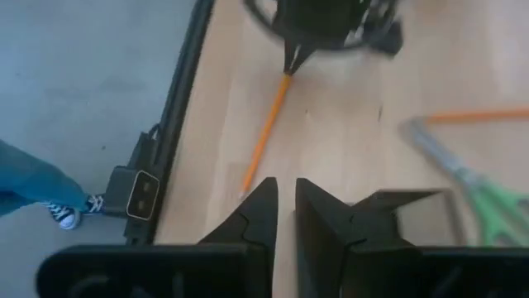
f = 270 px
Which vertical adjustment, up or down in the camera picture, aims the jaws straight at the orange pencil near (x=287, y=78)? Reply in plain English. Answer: To aim directly at the orange pencil near (x=287, y=78), the end effector must shift, in its own camera frame, up.
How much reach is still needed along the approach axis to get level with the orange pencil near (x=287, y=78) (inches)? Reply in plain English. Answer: The along-axis distance from the fingertips to the orange pencil near (x=287, y=78) works out to 10.2 inches.
